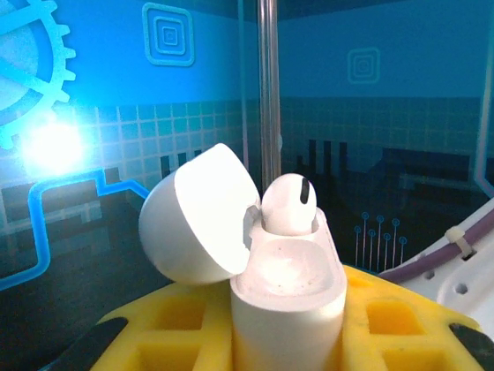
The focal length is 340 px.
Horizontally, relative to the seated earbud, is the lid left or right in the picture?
left
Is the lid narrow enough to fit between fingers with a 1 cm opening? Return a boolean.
false
